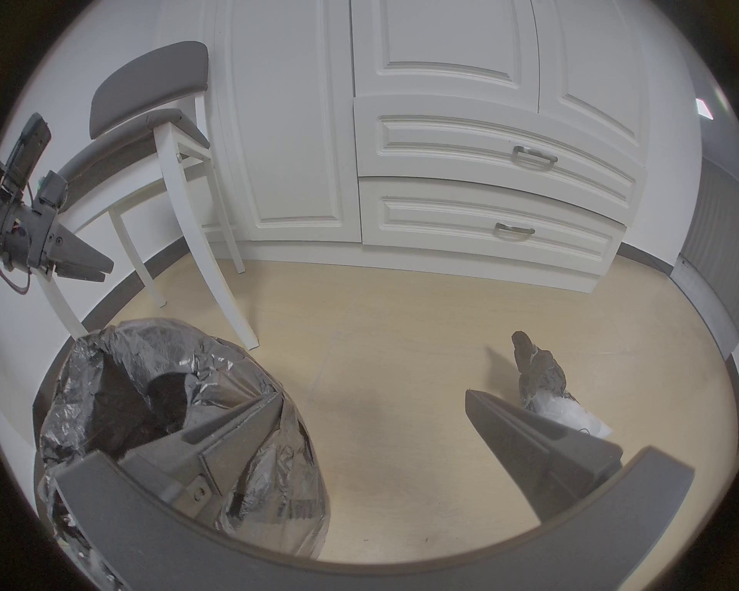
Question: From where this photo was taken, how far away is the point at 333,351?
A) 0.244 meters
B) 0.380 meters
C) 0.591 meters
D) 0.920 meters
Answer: B

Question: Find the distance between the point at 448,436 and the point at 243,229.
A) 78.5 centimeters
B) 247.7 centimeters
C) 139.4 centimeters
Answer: A

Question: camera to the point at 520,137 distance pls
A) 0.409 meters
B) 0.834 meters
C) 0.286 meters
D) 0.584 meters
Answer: C

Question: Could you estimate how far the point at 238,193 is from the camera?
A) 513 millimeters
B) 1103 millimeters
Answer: A

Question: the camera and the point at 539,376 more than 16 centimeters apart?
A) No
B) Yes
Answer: B

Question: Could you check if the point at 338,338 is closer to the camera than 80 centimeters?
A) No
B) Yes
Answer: B

